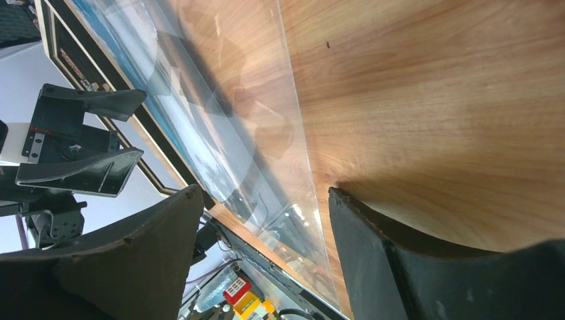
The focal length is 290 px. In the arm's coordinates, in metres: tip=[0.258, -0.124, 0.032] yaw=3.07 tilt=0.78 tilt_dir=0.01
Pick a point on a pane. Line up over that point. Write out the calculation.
Pane: pixel (198, 51)
Where the gripper would land: (299, 166)
Gap right in the picture ≈ -0.082 m
Gap up in the picture ≈ 0.034 m
Picture right, in the arm's axes = (cos(yaw), sin(yaw)) = (cos(3.07), sin(3.07)) = (-0.997, 0.072)
Picture up, in the arm's axes = (-sin(yaw), cos(yaw)) = (-0.072, -0.997)
Move = gap right × picture right + gap up × picture up = -0.082 × (-0.997, 0.072) + 0.034 × (-0.072, -0.997) = (0.079, -0.040) m
Goal = tip + move = (0.258, -0.124) + (0.079, -0.040) = (0.337, -0.164) m
Distance to move = √(0.079² + (-0.040)²) = 0.089 m
Already lined up (within 0.02 m)? 0.089 ≥ 0.02, so no
